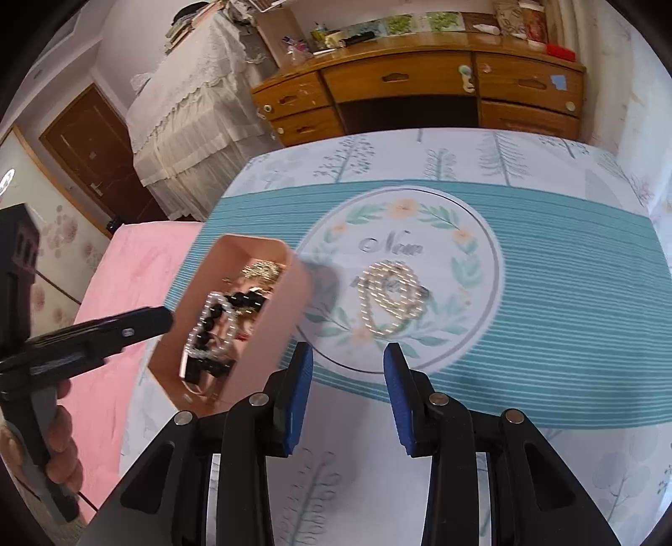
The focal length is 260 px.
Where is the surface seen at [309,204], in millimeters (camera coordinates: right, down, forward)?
(-48, -106, 309)

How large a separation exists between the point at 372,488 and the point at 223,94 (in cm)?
132.6

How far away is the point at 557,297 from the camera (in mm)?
157

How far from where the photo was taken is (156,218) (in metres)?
2.402

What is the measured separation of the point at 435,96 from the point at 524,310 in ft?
2.488

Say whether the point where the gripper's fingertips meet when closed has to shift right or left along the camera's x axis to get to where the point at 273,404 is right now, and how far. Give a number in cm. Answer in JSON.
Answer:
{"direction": "left", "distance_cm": 2.5}

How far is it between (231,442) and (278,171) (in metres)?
0.416

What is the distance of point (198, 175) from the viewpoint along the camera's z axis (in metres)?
1.217

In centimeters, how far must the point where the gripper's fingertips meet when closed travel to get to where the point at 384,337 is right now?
7.2

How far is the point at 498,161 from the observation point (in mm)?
245

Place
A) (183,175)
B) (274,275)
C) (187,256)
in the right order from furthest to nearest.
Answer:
(183,175)
(187,256)
(274,275)

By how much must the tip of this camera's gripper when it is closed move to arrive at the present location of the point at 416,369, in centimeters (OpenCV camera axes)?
(4.9, 2.1, 4.6)

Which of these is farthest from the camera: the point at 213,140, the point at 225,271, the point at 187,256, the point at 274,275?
the point at 213,140

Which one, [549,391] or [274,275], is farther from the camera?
[274,275]

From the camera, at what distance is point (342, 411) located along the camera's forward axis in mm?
177

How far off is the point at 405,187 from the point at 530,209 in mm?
140

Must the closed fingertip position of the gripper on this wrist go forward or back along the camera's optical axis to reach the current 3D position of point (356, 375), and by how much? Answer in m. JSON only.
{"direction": "forward", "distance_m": 0.059}

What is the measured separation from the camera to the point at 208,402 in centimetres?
21.1

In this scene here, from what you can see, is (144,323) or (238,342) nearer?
(144,323)

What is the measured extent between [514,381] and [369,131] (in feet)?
3.098

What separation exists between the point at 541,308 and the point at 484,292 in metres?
0.051

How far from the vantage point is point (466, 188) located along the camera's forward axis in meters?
0.240

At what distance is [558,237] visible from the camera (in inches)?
7.02

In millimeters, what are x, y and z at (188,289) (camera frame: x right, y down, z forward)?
(-174, 0, 244)

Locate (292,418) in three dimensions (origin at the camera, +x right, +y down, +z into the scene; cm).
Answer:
(-1.7, 4.0, 7.1)

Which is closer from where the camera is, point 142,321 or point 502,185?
point 142,321

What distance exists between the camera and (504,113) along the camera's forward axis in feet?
1.745
